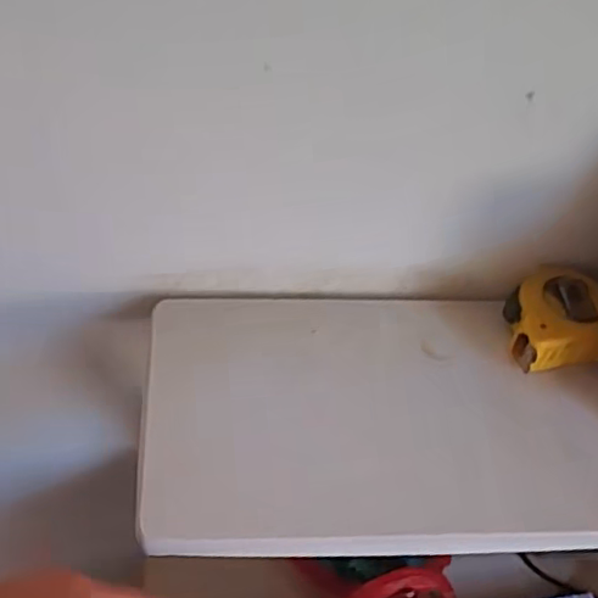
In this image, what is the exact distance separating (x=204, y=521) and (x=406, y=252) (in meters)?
0.240

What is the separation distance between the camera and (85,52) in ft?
1.006

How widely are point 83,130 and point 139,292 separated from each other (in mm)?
178

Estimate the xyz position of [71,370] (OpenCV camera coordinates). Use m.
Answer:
(-0.193, 0.061, 0.576)

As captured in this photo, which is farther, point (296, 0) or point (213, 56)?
point (213, 56)

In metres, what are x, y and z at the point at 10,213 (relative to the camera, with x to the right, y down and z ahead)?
(-0.183, -0.053, 0.440)

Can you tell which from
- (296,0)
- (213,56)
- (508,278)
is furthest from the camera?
(508,278)

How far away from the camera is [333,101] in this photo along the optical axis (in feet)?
1.205

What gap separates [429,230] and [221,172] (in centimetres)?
16.3

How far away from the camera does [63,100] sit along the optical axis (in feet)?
1.134

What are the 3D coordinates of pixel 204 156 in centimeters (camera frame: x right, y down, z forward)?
(-5.4, -8.0, 39.8)

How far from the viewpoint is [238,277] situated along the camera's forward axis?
52.2cm

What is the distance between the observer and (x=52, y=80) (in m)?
0.331

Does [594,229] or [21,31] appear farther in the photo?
[594,229]

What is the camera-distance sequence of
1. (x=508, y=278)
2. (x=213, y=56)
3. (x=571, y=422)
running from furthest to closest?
(x=508, y=278) → (x=571, y=422) → (x=213, y=56)

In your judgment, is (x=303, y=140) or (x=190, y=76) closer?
(x=190, y=76)

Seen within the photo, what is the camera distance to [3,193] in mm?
423

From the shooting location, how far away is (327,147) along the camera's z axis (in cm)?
40.7

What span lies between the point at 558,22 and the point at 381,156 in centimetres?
11.4

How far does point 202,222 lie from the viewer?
0.460m

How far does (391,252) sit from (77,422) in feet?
1.094

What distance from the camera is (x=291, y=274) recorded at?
1.722 ft

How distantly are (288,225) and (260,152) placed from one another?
3.19 inches
